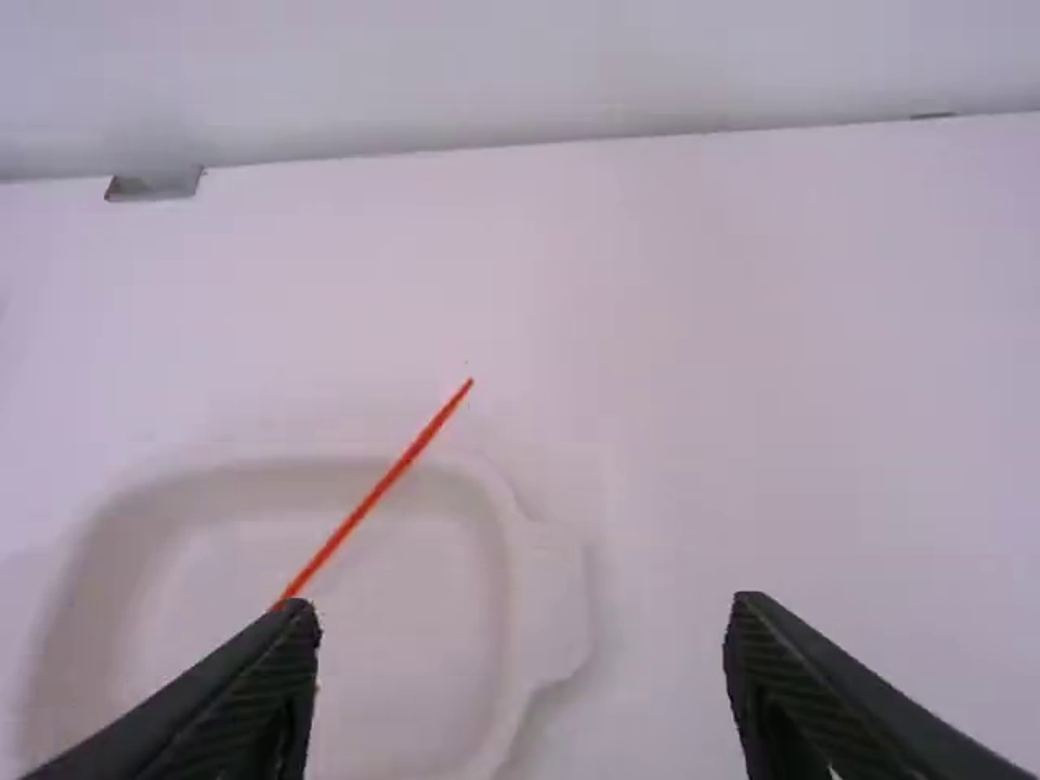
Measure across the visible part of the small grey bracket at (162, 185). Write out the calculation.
Real size ≈ 6.6 cm
Edge pixels: (105, 192), (199, 181)
Size in the image = √((199 - 105)² + (192 - 181)²) = 95 px
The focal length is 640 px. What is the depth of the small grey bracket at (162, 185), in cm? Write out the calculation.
Depth = focal length × real size / size in the image = 640 × 6.6 / 95 = 44.5 cm
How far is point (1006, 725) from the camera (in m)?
0.245
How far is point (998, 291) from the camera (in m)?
0.365
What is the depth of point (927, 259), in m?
0.382
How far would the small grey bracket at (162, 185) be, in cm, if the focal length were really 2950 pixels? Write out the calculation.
Depth = focal length × real size / size in the image = 2950 × 6.6 / 95 = 204.9 cm
